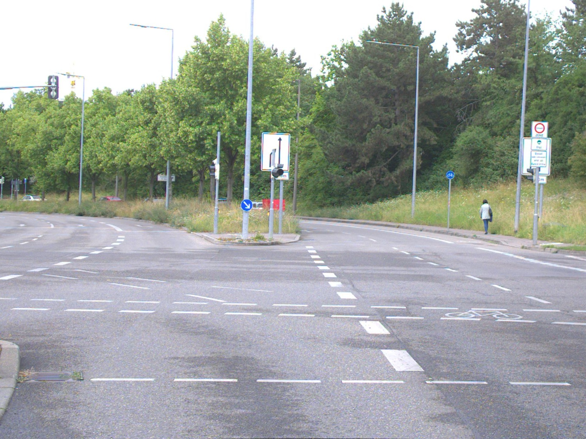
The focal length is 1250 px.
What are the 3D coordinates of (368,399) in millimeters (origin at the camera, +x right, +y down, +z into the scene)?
(570, 1355, 9511)

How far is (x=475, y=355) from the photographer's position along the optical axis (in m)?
12.1

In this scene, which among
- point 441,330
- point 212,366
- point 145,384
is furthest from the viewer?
point 441,330

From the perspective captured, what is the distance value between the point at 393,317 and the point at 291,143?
37.5 m

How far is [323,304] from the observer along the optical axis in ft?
59.6

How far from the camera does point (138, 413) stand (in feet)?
29.0

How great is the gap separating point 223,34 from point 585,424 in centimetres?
5549

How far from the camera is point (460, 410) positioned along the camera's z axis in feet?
29.6

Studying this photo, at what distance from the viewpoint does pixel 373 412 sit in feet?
29.2

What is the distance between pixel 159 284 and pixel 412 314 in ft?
22.7

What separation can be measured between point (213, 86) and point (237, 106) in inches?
86.2

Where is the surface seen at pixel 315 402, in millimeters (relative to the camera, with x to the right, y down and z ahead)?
(172, 1357, 9351)

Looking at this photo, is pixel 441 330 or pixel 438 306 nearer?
pixel 441 330

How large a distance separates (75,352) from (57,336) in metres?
1.36

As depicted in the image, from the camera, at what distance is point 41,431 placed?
8.01m

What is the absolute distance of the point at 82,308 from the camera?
16.9 metres

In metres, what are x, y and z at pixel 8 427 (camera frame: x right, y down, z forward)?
(-1.86, 1.36, 8.25)

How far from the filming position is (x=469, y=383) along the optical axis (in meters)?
10.4

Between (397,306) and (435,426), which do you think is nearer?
(435,426)

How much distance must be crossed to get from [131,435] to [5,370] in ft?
9.21

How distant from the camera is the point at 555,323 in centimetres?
1565

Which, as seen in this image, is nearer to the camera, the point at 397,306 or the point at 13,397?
the point at 13,397

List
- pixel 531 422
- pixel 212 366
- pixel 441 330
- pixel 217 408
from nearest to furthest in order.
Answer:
pixel 531 422 → pixel 217 408 → pixel 212 366 → pixel 441 330
